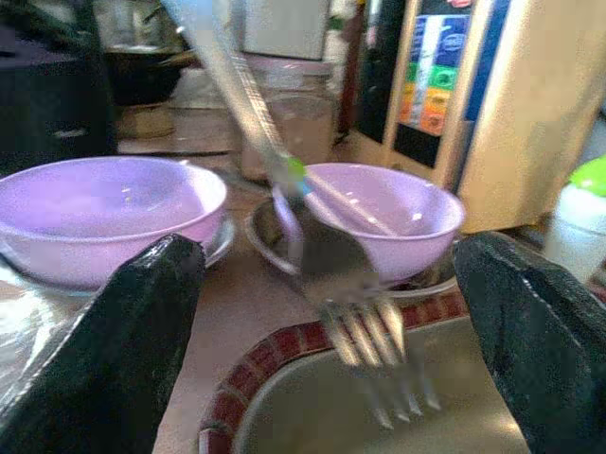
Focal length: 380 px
Prompt: how far away is pixel (8, 268) from the camera in this shot
Answer in centimetres. Just the number.
Response: 21.8

Prompt: Estimate the distance from the camera to pixel (523, 23). Answer in centimetres. Just the number.
Response: 26.7

Prompt: Identify the one closer to the camera: pixel (325, 191) or pixel (285, 37).
Response: pixel (325, 191)

Prompt: What is the range offset of pixel (365, 83) behind pixel (37, 270) (centimetres)? Just the number.
Response: 24.0

Prompt: Estimate the distance that separates pixel (37, 270) and pixel (285, 37). Answer in centimetres. Just the number.
Response: 31.9

Prompt: How far from the camera would you say pixel (257, 54) is (centimetres)? Just the number.
Response: 40.3

